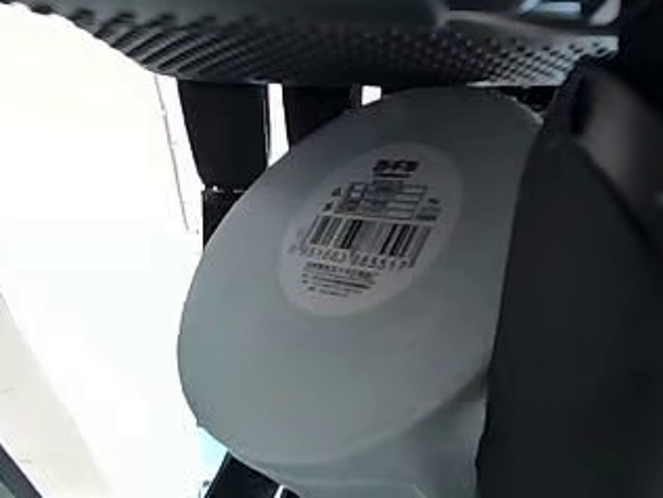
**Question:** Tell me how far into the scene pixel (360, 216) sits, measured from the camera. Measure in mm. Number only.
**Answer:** 104

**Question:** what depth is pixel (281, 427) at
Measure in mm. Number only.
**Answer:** 93

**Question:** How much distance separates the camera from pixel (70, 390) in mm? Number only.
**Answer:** 331

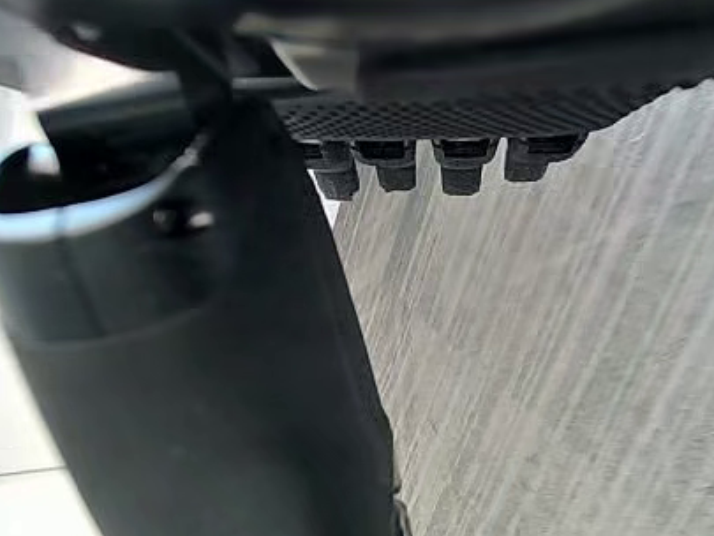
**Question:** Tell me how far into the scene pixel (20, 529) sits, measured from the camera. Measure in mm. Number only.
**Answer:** 1149

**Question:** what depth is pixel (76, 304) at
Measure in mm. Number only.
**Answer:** 50

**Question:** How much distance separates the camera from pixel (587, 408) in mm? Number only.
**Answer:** 762

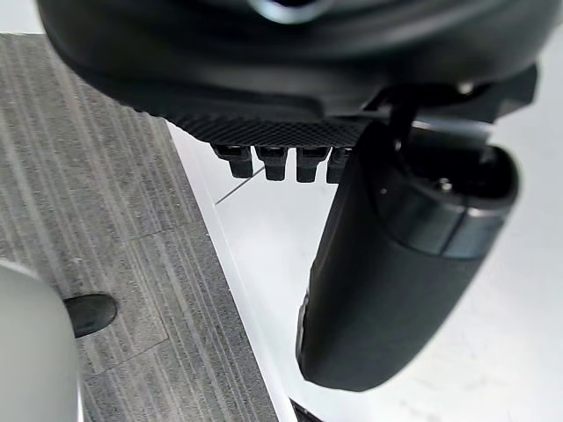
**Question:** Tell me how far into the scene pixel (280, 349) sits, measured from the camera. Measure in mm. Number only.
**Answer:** 497

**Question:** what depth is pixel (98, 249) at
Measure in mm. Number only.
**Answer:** 506

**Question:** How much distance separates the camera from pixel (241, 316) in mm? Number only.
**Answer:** 619

